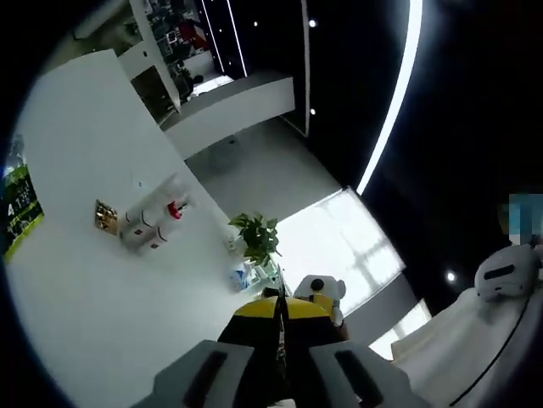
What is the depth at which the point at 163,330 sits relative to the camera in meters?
0.239

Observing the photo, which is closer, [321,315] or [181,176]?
[321,315]

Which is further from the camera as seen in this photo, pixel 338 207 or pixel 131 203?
pixel 338 207

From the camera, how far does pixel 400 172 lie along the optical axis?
204.2 centimetres

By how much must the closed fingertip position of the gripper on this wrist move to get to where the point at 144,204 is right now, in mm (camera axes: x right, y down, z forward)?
(-252, -72, 143)

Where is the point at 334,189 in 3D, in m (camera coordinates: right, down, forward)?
(0.924, -0.443, 2.895)

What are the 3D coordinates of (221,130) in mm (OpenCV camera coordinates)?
(-929, -1345, 2505)

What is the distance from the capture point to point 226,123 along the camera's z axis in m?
2.453

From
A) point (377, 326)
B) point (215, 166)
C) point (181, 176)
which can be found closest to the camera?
point (181, 176)

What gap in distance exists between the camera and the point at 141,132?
0.505 m

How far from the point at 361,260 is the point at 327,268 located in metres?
0.532

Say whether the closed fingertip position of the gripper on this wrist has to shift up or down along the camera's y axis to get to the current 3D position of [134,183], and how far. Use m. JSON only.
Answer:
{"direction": "up", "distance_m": 0.142}

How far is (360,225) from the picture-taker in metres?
2.640

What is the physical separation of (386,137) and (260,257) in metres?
1.685

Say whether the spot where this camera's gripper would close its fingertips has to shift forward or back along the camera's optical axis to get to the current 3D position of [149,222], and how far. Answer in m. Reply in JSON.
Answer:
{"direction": "forward", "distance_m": 0.142}

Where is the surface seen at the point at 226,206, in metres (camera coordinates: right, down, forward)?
(-0.885, -0.142, 2.871)

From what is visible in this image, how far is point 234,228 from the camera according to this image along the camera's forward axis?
6.060ft

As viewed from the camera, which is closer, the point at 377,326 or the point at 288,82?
the point at 377,326

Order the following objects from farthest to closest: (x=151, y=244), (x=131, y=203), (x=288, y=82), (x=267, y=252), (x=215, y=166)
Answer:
(x=215, y=166)
(x=288, y=82)
(x=267, y=252)
(x=131, y=203)
(x=151, y=244)

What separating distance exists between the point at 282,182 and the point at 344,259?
159.5 centimetres

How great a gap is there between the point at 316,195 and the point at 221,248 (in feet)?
7.109

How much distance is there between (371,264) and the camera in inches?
94.06

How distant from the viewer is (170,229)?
314 mm

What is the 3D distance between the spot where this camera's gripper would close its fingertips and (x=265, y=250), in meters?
1.050

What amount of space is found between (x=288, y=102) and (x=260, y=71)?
32.58 inches

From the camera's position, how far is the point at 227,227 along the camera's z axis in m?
1.546

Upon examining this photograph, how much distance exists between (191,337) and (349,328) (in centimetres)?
247.4
